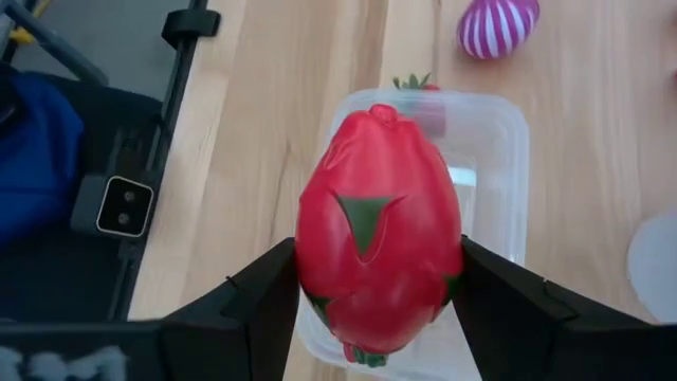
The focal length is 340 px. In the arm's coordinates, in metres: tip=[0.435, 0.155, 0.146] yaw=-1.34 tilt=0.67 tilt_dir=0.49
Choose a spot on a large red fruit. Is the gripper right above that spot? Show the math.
Large red fruit: pixel (379, 259)
Where the gripper would land: (374, 249)
Error right in the picture ≈ 0.004 m
Error up in the picture ≈ -0.005 m
Picture right, in the arm's axes = (cos(yaw), sin(yaw)) = (cos(-1.34), sin(-1.34)) = (0.229, -0.973)
Picture up, in the arm's axes = (-sin(yaw), cos(yaw)) = (0.973, 0.229)
Move = error right · picture right + error up · picture up = 0.004 · (0.229, -0.973) + (-0.005) · (0.973, 0.229) = (-0.004, -0.005) m
New position = tip + move = (0.435, 0.155) + (-0.004, -0.005) = (0.431, 0.150) m
Distance to move = √((-0.004)² + (-0.005)²) = 0.006 m
Lined up (within 0.02 m)? 0.006 < 0.02, so yes
